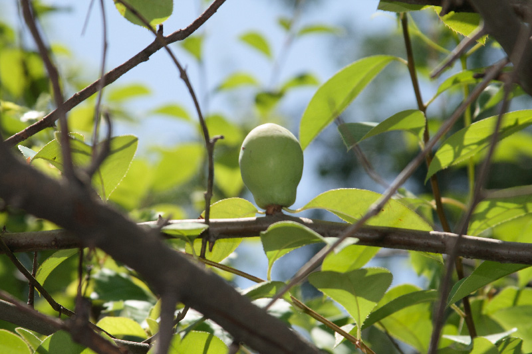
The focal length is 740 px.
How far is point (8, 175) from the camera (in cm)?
24.5
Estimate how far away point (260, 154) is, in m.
0.39
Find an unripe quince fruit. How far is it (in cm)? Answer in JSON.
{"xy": [271, 166], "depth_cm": 39.1}
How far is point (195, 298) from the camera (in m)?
0.26
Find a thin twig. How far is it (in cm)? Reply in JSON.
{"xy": [427, 161], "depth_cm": 46.6}
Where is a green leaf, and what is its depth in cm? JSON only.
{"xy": [362, 206], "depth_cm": 38.9}
